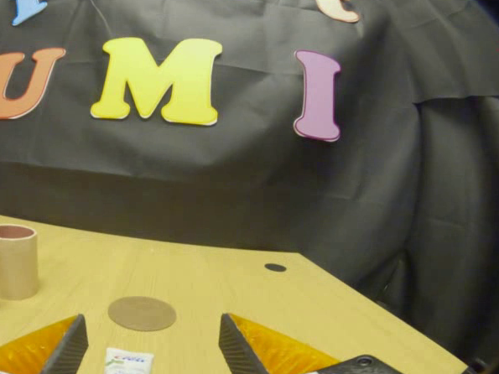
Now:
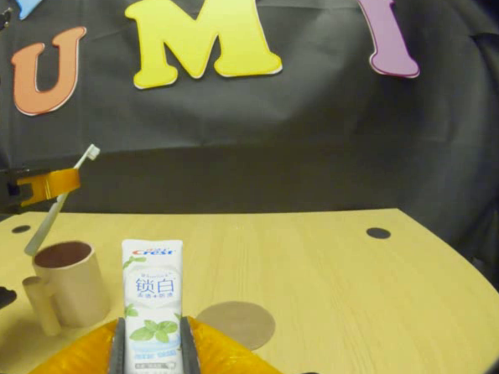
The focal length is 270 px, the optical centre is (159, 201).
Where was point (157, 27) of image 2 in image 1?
[125, 66]
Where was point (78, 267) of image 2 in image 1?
[23, 243]
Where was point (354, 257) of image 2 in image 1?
[251, 282]
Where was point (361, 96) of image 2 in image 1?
[278, 154]
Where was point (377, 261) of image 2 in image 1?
[272, 287]
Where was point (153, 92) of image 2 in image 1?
[104, 122]
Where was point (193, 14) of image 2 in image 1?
[158, 61]
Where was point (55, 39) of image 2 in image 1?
[36, 54]
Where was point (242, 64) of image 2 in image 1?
[184, 113]
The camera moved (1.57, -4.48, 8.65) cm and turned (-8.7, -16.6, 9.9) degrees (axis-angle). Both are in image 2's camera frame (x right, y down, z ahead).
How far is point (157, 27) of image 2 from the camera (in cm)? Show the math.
Match in image 1: (125, 66)
Lens distortion: too large to triangulate
Depth by eye: about 55.7 cm
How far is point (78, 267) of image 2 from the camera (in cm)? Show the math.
Match in image 1: (23, 243)
Lens distortion: too large to triangulate
Depth by eye: about 25.8 cm
